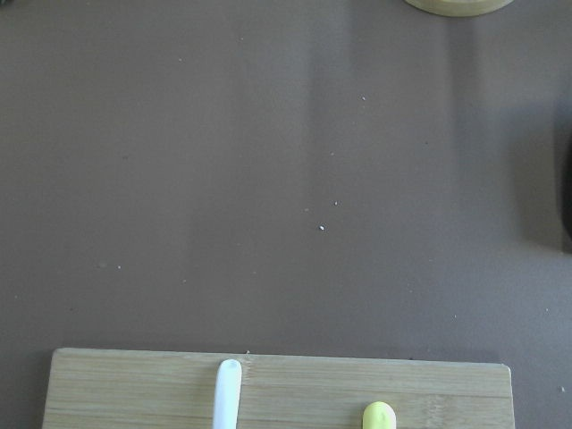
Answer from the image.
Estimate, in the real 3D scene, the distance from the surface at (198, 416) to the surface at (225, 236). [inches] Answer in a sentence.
The distance of the surface at (198, 416) from the surface at (225, 236) is about 5.2 in.
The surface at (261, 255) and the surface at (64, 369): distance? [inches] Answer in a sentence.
The direct distance between the surface at (261, 255) and the surface at (64, 369) works out to 6.6 in.
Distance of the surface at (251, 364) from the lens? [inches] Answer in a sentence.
The camera is separated from the surface at (251, 364) by 11.7 in.
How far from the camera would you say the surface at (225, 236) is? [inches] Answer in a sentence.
From the viewpoint of this photo, the surface at (225, 236) is 13.3 in away.
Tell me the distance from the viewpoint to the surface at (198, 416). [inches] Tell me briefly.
The depth at the surface at (198, 416) is 11.4 in.
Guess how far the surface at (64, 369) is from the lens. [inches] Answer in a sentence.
The surface at (64, 369) has a depth from the camera of 11.9 in.
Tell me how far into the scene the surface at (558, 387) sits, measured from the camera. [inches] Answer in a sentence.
Looking through the camera, the surface at (558, 387) is about 11.6 in away.
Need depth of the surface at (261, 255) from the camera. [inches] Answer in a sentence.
The range from the camera to the surface at (261, 255) is 13.1 in.
